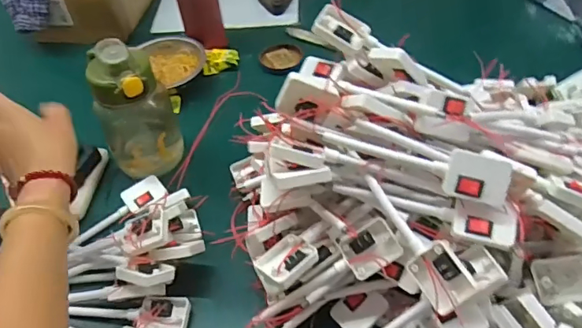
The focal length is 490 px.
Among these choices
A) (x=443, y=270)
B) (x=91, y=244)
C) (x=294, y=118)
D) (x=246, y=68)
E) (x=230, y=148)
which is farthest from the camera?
(x=246, y=68)

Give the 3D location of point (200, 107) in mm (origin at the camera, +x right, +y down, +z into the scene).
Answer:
(-129, -80, 699)

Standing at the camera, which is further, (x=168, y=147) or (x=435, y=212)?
(x=168, y=147)

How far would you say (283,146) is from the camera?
41.7 cm

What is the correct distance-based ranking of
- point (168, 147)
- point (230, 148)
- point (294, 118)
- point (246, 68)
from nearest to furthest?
point (294, 118) < point (168, 147) < point (230, 148) < point (246, 68)

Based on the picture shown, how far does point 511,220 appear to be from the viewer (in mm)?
401

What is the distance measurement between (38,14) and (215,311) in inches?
22.24

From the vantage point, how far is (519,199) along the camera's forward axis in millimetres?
429

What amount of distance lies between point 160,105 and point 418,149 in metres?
0.312

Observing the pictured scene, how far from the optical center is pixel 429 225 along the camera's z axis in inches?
16.89

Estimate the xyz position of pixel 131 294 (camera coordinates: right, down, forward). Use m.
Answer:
(-0.153, 0.125, 0.470)

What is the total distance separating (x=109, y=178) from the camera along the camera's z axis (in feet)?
2.017

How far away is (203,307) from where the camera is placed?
1.646 feet

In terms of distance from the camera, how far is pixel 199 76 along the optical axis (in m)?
0.732

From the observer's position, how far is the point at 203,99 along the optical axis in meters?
0.708

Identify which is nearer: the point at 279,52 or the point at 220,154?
the point at 220,154

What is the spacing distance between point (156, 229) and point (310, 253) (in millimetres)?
157

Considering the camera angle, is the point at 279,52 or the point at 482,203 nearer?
the point at 482,203

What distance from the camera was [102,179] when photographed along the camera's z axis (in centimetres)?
61.3

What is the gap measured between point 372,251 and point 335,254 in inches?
1.32

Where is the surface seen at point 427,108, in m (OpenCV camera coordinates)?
(0.111, -0.045, 0.408)

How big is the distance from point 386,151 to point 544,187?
138 millimetres

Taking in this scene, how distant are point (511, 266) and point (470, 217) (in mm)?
79
